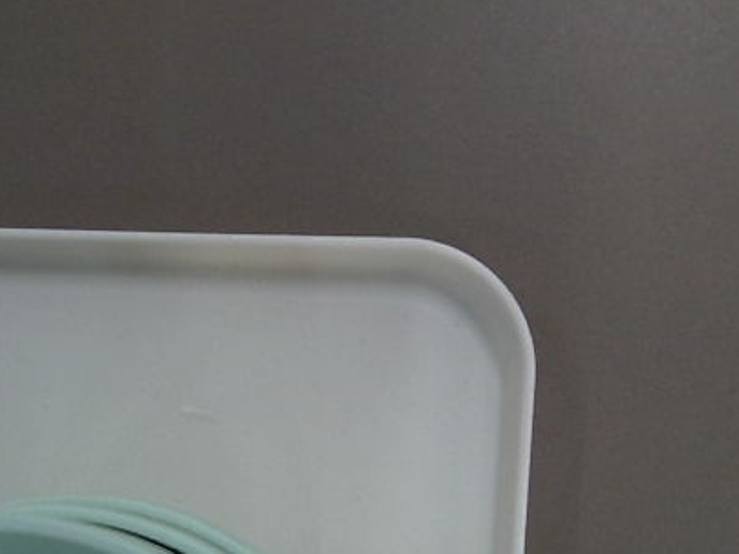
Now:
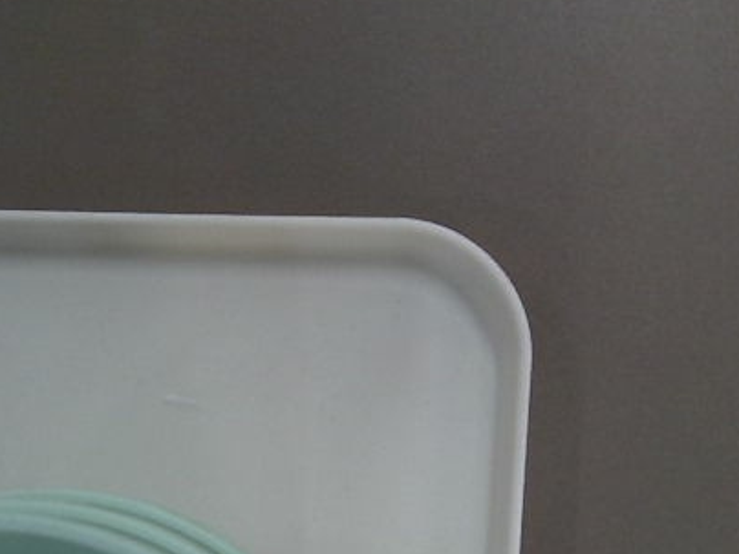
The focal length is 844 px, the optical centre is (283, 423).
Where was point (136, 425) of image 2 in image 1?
[152, 435]
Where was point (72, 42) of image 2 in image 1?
[93, 67]
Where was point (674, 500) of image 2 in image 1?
[673, 510]
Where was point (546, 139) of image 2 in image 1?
[549, 162]
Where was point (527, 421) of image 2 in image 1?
[531, 433]
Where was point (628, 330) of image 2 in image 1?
[629, 345]
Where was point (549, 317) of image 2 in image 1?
[552, 333]
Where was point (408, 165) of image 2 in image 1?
[417, 186]
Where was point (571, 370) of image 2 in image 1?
[574, 384]
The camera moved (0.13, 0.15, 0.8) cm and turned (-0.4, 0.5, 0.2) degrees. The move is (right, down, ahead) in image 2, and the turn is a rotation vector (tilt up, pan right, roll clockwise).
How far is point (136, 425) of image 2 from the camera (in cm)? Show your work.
Match in image 1: (152, 435)
Lens distortion: small
Without the rotation = (152, 435) rotated by (0.4, -0.5, -0.2) degrees = (144, 430)
Disparity in x = 144 - 136 = 8 px, too small to triangulate
Depth ≈ 23.3 cm
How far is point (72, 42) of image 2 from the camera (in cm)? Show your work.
Match in image 1: (93, 67)
Lens distortion: small
Without the rotation = (93, 67) rotated by (0.4, -0.5, -0.2) degrees = (83, 60)
Disparity in y = 60 - 42 = 18 px
Pixels from centre = 60 - 423 = -363 px
Depth = (focal length × move down - pixels from centre × move ahead) / disparity = (844 × 0.15 - (-363) × 0.8) / 18 = (126.6 - (-290.4)) / 18 = 417 / 18 = 23.2 cm
